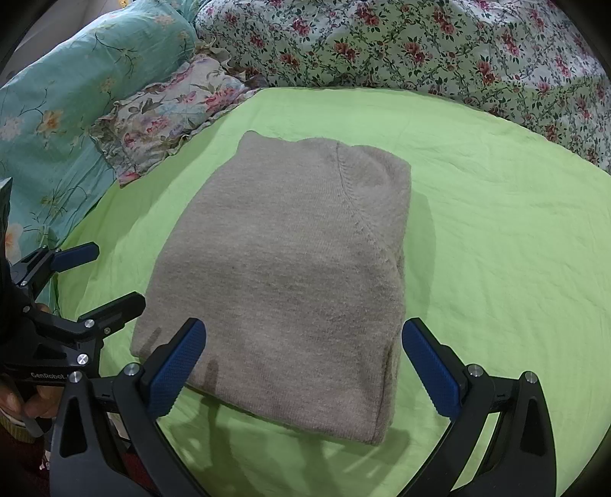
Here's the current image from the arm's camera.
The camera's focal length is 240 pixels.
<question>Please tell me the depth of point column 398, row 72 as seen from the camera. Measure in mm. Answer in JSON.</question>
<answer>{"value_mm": 348}</answer>
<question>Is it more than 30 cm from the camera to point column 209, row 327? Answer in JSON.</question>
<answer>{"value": false}</answer>
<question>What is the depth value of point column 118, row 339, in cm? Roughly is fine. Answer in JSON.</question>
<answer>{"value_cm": 22}</answer>
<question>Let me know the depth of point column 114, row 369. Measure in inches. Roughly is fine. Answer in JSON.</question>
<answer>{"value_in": 8}</answer>
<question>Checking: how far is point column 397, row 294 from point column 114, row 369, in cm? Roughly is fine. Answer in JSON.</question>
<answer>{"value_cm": 32}</answer>
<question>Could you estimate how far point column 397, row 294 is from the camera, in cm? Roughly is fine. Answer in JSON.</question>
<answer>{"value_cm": 14}</answer>
